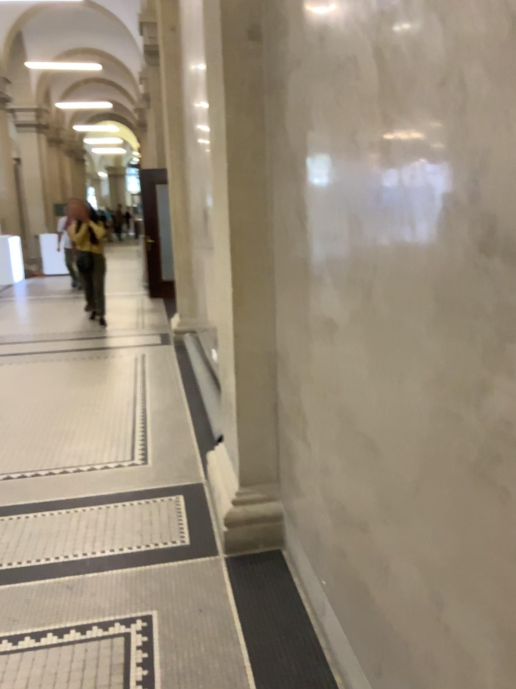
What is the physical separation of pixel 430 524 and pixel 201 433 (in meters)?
2.95

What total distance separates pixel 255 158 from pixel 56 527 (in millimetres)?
1987

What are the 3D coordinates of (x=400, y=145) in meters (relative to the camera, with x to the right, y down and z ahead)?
(0.29, -0.40, 1.17)

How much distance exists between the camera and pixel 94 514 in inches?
116

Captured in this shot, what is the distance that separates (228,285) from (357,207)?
1052 millimetres

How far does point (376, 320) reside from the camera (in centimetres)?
137

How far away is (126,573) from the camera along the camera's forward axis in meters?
2.47

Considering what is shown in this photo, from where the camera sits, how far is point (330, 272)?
1.67m

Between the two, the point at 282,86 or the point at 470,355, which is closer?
the point at 470,355

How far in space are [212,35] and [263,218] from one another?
719 mm

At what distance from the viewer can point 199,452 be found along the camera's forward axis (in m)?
3.69

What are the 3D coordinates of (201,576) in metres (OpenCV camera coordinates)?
(-0.24, 0.98, 2.42)

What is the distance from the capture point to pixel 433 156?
3.44 ft

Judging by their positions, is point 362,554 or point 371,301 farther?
point 362,554

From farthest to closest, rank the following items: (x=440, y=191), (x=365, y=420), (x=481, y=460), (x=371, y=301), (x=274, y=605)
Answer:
(x=274, y=605)
(x=365, y=420)
(x=371, y=301)
(x=440, y=191)
(x=481, y=460)

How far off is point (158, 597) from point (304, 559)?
61 cm

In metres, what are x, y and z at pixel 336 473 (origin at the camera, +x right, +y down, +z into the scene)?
(0.23, 0.40, 1.75)

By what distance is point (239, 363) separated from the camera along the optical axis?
2.50 m

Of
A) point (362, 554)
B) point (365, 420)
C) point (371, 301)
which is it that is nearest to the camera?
point (371, 301)

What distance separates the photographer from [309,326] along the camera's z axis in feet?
6.29

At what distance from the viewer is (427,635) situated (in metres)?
1.23

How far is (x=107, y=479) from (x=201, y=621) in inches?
54.4

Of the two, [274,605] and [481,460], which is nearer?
[481,460]
